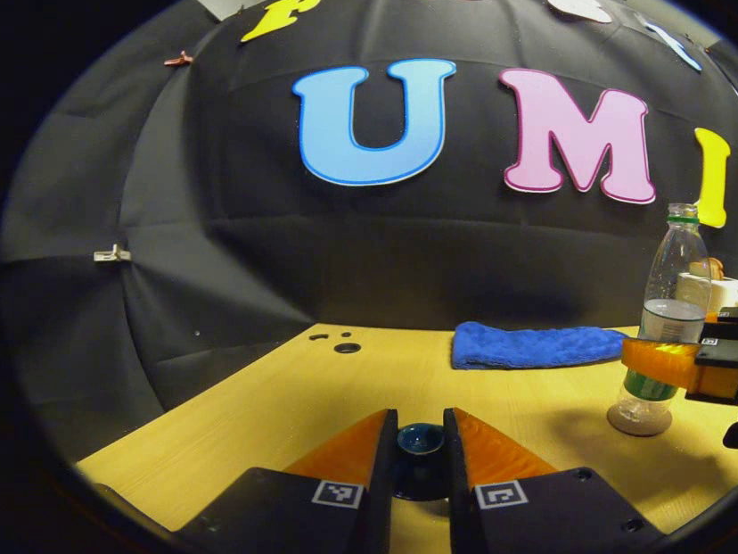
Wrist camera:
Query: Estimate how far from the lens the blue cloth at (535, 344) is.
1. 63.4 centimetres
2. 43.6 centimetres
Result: 2. 43.6 centimetres
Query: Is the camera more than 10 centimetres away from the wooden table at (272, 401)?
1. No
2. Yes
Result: 2. Yes
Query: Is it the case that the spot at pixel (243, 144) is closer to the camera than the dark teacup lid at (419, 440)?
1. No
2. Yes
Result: 1. No
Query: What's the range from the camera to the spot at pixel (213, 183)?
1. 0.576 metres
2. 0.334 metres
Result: 1. 0.576 metres
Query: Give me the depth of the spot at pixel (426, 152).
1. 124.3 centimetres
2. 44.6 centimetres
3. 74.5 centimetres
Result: 2. 44.6 centimetres
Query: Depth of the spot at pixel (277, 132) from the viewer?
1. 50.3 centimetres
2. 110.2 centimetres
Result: 1. 50.3 centimetres
